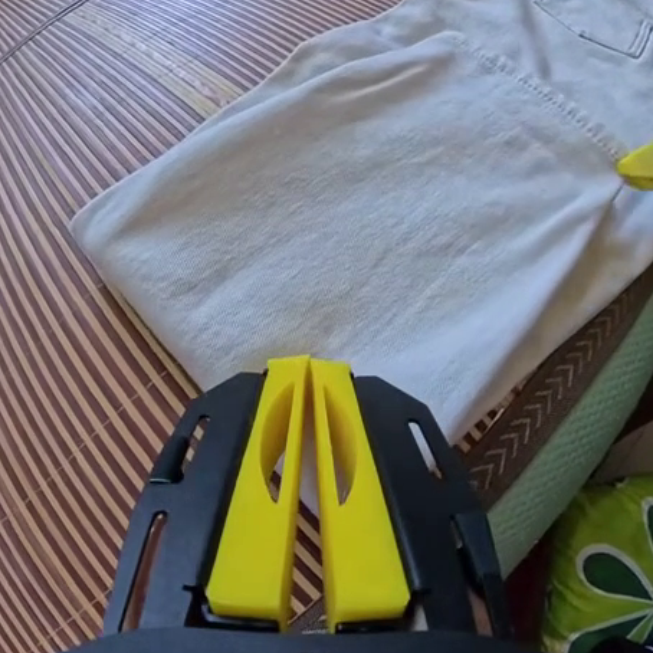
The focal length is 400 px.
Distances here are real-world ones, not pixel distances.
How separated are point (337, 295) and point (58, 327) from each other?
0.755 ft

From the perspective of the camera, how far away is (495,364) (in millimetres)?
264

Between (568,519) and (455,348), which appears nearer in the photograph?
(455,348)

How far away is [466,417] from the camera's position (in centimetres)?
25.5

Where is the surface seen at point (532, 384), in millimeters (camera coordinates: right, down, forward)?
(170, 45, 307)

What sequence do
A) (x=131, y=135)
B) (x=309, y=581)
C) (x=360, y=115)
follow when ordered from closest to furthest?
(x=309, y=581), (x=360, y=115), (x=131, y=135)

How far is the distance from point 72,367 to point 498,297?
33.0 cm

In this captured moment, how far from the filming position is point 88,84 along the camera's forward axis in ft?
1.319

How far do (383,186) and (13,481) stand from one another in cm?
37.3

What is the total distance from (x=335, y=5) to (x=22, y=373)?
0.572m

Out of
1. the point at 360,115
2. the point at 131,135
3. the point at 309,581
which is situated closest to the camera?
the point at 309,581

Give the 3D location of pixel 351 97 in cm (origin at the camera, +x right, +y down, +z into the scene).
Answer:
(2.2, -18.4, 29.9)

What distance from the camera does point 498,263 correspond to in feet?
0.961

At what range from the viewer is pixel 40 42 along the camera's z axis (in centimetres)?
46.8

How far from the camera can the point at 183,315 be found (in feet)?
0.813

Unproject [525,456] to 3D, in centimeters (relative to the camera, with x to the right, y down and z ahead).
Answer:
(15.9, 9.9, 28.9)

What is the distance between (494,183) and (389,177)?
9.2 cm

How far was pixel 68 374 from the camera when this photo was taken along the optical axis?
0.908ft

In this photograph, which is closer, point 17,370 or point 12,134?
point 17,370

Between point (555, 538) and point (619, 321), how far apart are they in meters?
0.287

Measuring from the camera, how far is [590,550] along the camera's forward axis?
0.388m

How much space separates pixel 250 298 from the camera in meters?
0.259
